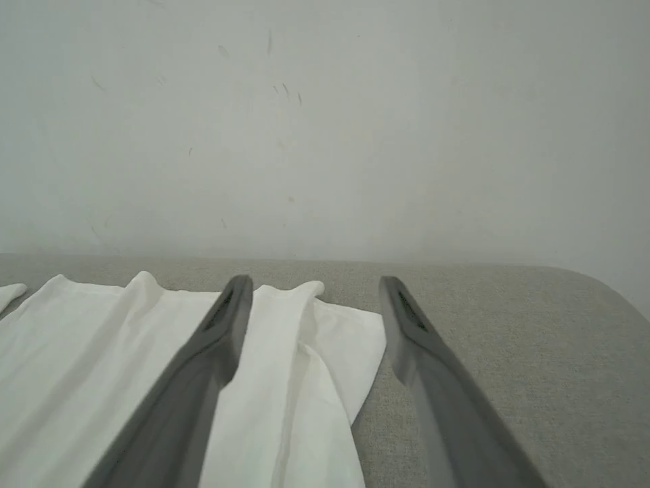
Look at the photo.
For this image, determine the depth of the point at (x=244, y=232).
About 23.4 inches.
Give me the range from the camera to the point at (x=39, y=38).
Looks like 18.2 inches.
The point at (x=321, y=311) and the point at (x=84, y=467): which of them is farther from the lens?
The point at (x=321, y=311) is further.
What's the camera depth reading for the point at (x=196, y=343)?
3.1 inches.
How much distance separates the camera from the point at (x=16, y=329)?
About 13.3 inches.
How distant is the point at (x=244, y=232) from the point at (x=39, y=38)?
Looks like 16.5 inches.
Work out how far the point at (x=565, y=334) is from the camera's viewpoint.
The camera is 13.3 inches from the point at (x=565, y=334).
